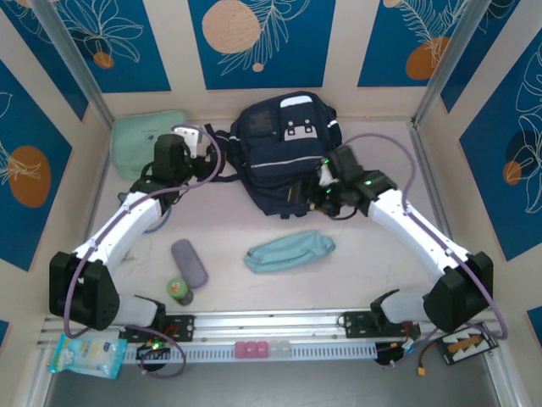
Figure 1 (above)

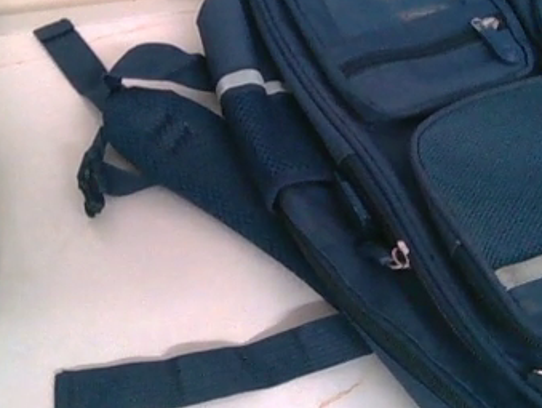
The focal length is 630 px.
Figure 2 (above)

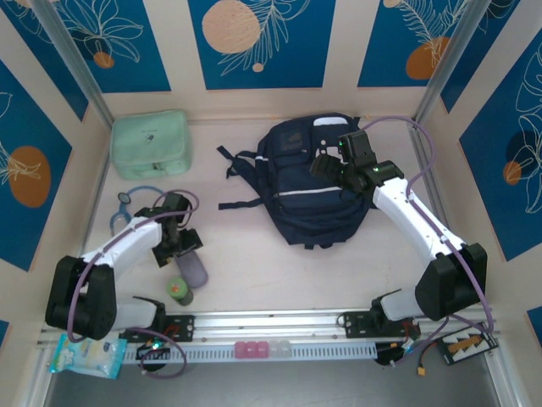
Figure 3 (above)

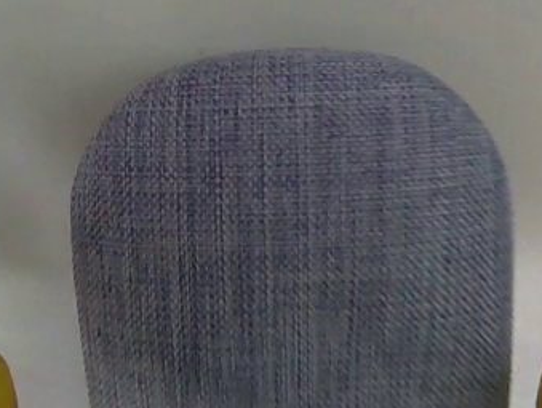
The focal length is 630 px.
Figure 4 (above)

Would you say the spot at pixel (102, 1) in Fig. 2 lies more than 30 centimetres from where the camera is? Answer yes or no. yes
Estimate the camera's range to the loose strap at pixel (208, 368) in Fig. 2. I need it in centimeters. 32.1
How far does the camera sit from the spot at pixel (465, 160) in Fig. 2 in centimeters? 30.6
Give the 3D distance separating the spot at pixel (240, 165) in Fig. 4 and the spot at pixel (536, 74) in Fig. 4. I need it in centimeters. 5.4
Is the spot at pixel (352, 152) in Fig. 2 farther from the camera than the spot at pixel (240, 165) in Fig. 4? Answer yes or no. yes
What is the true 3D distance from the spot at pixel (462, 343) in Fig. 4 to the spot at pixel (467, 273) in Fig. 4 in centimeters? 1.1
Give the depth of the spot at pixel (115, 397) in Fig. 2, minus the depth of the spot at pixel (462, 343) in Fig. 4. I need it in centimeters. 22.0
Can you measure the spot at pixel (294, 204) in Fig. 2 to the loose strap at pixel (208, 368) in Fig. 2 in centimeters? 9.3
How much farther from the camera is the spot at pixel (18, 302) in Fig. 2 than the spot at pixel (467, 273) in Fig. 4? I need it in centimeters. 24.2
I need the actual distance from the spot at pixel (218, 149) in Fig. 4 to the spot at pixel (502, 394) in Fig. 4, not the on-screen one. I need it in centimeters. 5.6
